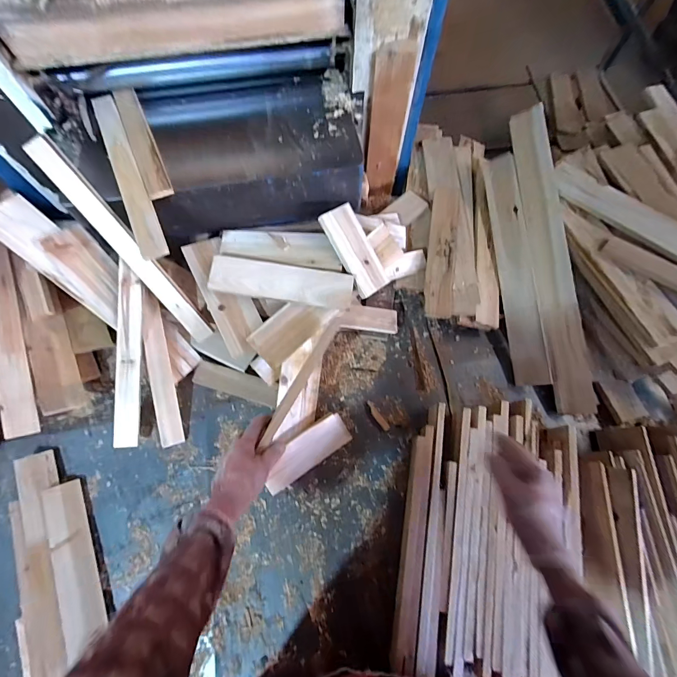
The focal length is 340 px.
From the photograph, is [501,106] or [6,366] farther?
[501,106]

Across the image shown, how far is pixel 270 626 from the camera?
1.940ft

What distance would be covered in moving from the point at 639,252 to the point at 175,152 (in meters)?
0.895

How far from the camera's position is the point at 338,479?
676 millimetres

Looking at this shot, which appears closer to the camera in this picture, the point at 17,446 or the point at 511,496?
the point at 511,496

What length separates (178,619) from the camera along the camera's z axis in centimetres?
36.0

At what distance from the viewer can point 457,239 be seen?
790 mm

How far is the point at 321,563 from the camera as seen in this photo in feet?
2.056

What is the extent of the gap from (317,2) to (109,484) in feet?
3.000

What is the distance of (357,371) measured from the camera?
75.1 centimetres

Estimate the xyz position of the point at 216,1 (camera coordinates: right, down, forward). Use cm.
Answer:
(-18.2, -50.5, 51.6)

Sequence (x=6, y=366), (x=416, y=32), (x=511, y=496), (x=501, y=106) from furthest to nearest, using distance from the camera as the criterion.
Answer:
(x=501, y=106), (x=6, y=366), (x=416, y=32), (x=511, y=496)

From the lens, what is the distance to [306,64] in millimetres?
665

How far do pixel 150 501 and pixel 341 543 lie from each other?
37.0 cm

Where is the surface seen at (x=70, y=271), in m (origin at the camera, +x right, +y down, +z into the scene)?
(-0.479, -0.120, 0.617)

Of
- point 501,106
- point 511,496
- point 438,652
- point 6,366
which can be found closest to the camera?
point 511,496

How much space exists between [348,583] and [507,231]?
0.784m

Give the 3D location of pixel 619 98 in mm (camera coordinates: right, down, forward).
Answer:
(1301, -1109, 1594)

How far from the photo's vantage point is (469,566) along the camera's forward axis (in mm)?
564

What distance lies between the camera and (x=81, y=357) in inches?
28.33

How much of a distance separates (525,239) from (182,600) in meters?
0.859

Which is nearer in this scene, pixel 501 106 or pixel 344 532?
pixel 344 532

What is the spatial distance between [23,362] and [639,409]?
3.982ft
